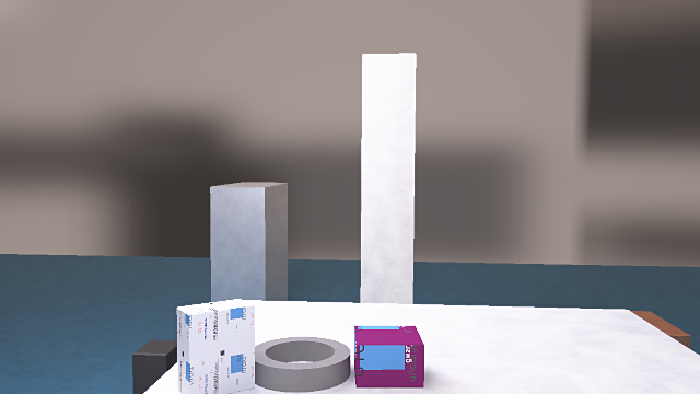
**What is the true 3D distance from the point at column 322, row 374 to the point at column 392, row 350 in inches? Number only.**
3

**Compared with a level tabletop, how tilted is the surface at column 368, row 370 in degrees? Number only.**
90

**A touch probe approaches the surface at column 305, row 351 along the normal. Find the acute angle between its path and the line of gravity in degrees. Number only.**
90

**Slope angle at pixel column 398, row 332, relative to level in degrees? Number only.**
0

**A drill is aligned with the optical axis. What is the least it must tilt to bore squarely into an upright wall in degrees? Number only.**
3

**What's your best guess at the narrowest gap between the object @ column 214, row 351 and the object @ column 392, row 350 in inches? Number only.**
4

